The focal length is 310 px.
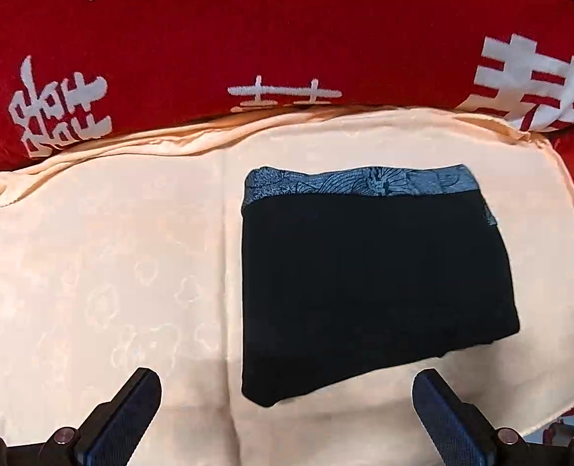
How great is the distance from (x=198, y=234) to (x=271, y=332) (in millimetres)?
174

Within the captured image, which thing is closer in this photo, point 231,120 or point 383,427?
point 383,427

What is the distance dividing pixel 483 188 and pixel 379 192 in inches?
8.54

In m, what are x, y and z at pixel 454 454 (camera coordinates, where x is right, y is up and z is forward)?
(0.052, -0.065, 0.065)

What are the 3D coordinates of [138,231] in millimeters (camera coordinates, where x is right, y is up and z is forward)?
(-181, 7, 346)

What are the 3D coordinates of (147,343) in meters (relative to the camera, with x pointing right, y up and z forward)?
(-0.149, -0.113, 0.287)

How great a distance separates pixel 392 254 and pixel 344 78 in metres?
0.249

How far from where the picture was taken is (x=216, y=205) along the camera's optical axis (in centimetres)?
38.1

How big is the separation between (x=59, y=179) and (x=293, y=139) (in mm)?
366

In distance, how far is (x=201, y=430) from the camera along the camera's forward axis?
26.0 cm

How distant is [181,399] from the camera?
26.8cm

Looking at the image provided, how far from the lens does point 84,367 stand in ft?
0.871

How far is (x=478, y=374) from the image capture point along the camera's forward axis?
0.271m

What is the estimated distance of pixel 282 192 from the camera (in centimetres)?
27.0

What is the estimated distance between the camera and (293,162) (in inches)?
15.68

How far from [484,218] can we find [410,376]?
0.598ft

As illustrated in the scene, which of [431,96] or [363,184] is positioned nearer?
[363,184]

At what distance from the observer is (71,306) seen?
0.295m

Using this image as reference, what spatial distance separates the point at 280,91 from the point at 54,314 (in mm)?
398

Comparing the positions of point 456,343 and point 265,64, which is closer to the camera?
point 456,343

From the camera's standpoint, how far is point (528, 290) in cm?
31.0
